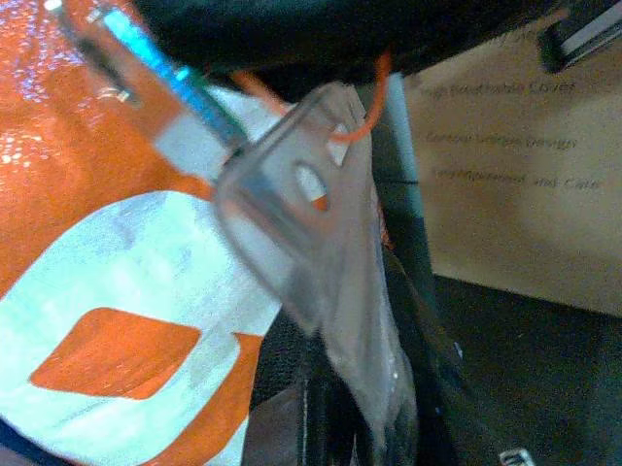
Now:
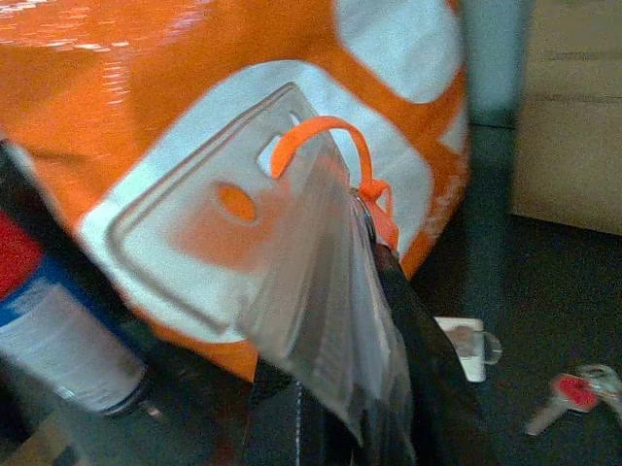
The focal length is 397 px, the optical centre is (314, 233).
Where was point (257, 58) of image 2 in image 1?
[105, 200]
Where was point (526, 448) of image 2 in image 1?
out of view
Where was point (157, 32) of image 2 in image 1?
out of view
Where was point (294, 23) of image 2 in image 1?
[142, 161]
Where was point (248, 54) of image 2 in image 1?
[94, 198]
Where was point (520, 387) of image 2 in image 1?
out of view
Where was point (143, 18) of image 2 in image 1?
out of view
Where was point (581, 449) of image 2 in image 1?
out of view
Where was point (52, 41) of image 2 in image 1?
out of view
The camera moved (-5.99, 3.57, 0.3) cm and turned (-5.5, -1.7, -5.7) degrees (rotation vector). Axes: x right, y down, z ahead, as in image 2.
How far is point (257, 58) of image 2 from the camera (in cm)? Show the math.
Same point in image 1: (105, 200)
Lens distortion: small
With the camera's turn undone = (105, 200) rotated by (5.5, 1.7, 5.7) degrees = (123, 142)
Disparity in x = 123 - 257 = -134 px
Pixels from centre = 123 - 314 = -191 px
Depth = (focal length * move right - pixels from centre * move ahead) / disparity = (397 * (-5.99) - (-191) * 0.3) / (-134) = (-2378.03 - (-57.3)) / (-134) = -2320.73 / (-134) = 17.3 cm
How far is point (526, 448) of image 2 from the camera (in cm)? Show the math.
Same point in image 1: out of view, so can't triangulate
Depth by eye ~ 24.0 cm
